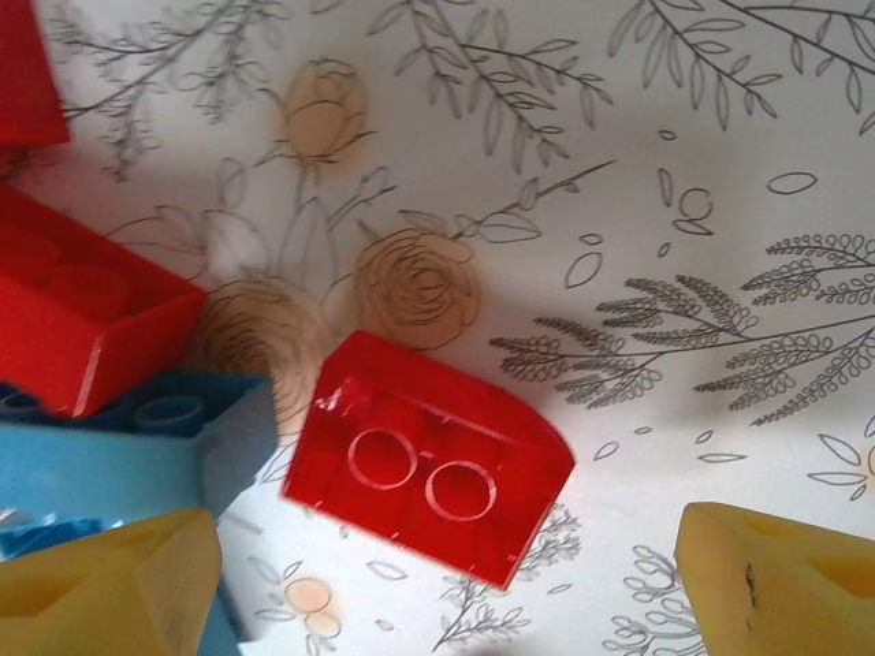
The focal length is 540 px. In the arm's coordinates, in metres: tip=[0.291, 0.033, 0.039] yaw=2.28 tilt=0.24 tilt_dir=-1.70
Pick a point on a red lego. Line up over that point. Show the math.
Red lego: at (431, 472)
Where the gripper would land: (455, 502)
Gap right in the picture ≈ -0.005 m
Gap up in the picture ≈ 0.005 m
Picture right, in the arm's axes = (cos(yaw), sin(yaw)) = (cos(2.28), sin(2.28)) = (-0.651, 0.759)
Picture up, in the arm's axes = (-sin(yaw), cos(yaw)) = (-0.759, -0.651)
Move = gap right × picture right + gap up × picture up = -0.005 × (-0.651, 0.759) + 0.005 × (-0.759, -0.651) = (-0.001, -0.007) m
Target = tip + move = (0.291, 0.033) + (-0.001, -0.007) = (0.290, 0.026) m
Distance to move = √((-0.001)² + (-0.007)²) = 0.007 m
Lined up before the move (within 0.02 m)? 0.007 < 0.02, so yes
